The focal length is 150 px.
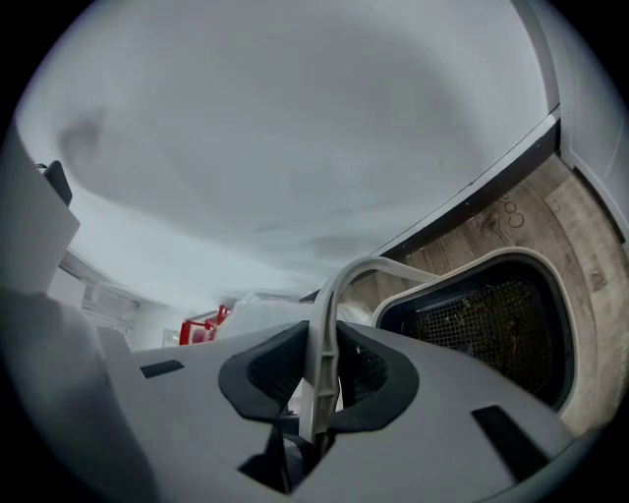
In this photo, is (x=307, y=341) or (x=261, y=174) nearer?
(x=307, y=341)

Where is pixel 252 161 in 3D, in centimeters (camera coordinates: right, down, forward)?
(-8.4, -11.3, 16.4)

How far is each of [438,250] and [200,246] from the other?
608 mm

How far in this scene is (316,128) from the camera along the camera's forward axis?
0.134 m

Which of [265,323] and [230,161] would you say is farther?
[265,323]

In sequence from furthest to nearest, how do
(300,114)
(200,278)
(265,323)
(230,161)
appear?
(200,278)
(265,323)
(230,161)
(300,114)

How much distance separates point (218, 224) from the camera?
0.866ft

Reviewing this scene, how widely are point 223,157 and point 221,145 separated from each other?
0.017 metres

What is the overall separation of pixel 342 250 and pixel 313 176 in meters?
0.224

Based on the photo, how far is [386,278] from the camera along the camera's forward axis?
1.432ft

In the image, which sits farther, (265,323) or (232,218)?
(265,323)

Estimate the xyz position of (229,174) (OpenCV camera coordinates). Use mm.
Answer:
(-122, -104, 175)

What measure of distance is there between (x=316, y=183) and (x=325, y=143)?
59mm

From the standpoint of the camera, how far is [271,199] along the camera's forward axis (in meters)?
0.224

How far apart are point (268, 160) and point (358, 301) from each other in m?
0.518

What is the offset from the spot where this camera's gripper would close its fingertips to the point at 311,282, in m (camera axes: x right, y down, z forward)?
(-0.020, 0.081, 0.492)

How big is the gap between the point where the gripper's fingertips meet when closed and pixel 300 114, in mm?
192

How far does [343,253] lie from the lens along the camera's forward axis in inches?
15.64

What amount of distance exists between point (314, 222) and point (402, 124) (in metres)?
0.207

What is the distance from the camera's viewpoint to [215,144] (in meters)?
0.136

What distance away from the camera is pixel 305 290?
0.693 meters

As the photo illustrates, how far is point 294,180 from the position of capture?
19.5 centimetres

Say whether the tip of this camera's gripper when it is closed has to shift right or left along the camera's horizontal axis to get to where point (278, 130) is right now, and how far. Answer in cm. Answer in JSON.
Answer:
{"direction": "left", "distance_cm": 3.6}

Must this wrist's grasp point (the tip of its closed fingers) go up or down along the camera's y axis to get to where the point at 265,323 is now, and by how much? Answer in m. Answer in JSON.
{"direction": "down", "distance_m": 0.121}

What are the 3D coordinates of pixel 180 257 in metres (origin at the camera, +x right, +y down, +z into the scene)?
(-0.436, 0.026, 0.372)

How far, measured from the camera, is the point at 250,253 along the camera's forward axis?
37.7 cm

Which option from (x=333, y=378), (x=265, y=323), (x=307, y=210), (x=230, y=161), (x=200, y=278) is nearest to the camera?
(x=333, y=378)
